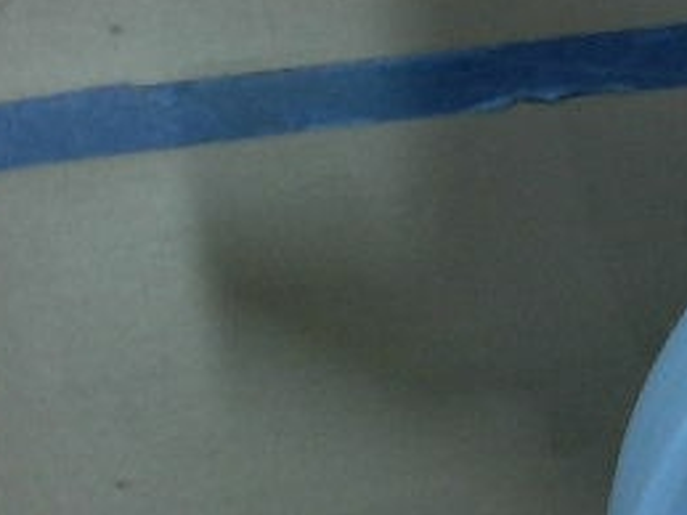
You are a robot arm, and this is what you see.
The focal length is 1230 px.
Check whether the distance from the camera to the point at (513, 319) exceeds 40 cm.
No
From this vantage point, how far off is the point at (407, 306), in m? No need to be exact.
Its depth is about 0.20 m.
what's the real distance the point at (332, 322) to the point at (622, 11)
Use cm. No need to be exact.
About 7 cm, straight-line.
